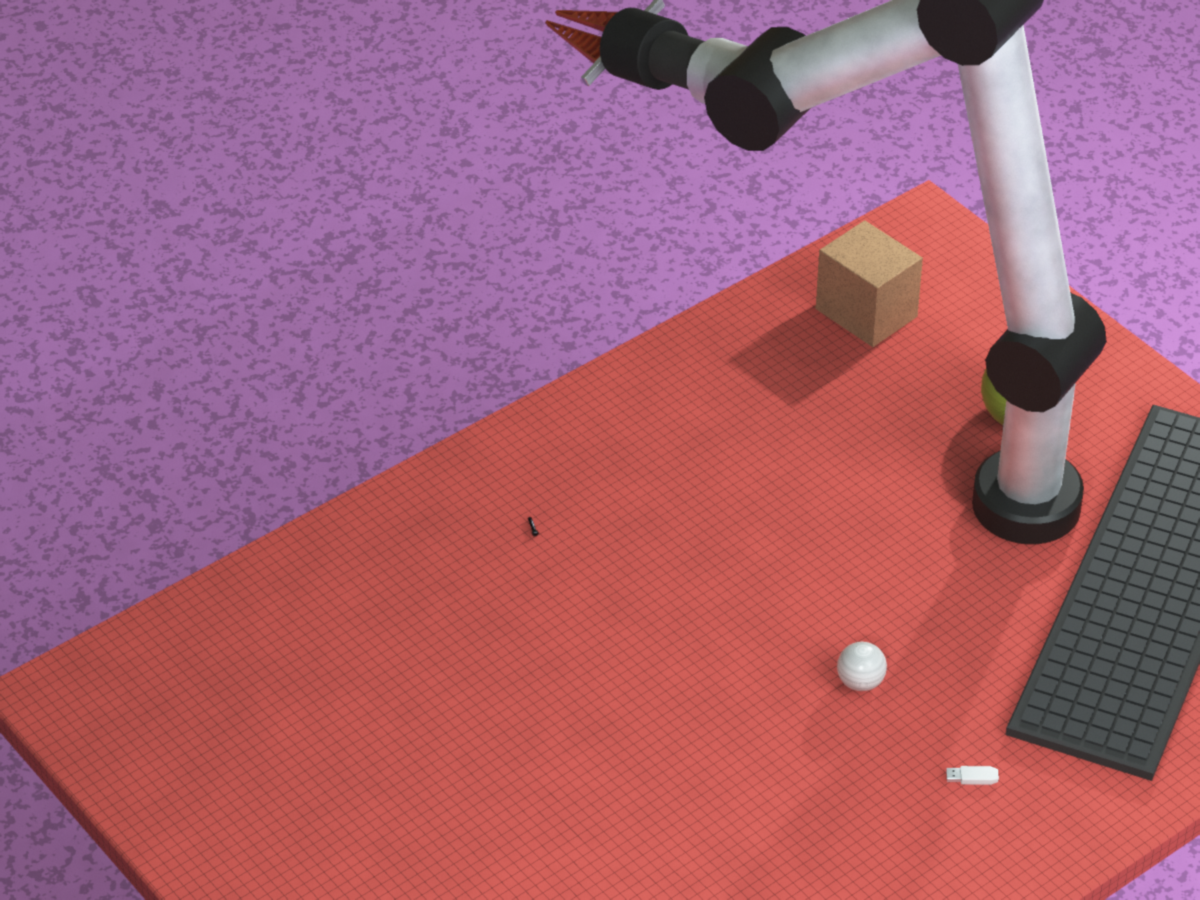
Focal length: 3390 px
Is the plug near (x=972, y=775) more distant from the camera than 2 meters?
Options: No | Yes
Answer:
Yes
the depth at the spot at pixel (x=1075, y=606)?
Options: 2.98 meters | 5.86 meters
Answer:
2.98 meters
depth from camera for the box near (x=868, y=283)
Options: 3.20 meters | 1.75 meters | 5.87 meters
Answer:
3.20 meters
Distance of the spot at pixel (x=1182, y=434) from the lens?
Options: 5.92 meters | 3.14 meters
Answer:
3.14 meters
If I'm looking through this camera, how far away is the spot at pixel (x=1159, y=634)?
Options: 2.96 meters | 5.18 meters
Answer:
2.96 meters
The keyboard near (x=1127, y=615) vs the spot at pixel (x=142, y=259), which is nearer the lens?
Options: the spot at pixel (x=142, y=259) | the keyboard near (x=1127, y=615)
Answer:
the keyboard near (x=1127, y=615)
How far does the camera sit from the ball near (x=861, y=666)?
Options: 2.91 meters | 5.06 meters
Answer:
2.91 meters
